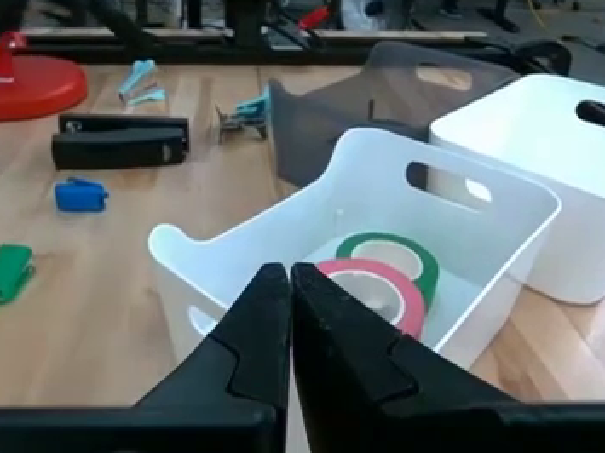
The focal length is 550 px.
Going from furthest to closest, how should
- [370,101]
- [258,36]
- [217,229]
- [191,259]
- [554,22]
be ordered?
1. [554,22]
2. [258,36]
3. [370,101]
4. [217,229]
5. [191,259]

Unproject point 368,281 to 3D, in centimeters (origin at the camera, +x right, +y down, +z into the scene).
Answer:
(3.1, 2.6, 27.3)

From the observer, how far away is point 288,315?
8.4 cm

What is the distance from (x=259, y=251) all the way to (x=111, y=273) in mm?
114

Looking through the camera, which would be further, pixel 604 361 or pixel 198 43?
pixel 198 43

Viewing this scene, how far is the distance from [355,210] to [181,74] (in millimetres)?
397

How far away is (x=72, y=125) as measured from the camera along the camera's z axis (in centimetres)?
47.7

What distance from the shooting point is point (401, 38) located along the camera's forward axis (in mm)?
806

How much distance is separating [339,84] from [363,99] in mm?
37

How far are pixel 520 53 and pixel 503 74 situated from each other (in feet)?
0.87

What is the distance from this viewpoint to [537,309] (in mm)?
361

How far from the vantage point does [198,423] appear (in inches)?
1.35

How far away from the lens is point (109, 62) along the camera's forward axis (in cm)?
70.1

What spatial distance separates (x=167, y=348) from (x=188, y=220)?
0.427 ft

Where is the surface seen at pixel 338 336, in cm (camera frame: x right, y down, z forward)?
(0.5, 1.5, 7.8)

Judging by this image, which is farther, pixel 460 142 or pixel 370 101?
pixel 370 101

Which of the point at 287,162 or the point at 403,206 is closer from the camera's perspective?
the point at 403,206

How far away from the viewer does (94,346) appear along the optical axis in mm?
302

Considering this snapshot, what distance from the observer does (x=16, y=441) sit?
0.107 ft

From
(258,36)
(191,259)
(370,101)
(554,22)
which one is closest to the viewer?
(191,259)

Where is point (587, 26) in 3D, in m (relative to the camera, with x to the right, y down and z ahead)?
(1.879, -1.333, 3.807)

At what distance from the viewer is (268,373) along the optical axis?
0.215ft

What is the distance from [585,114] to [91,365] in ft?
1.45
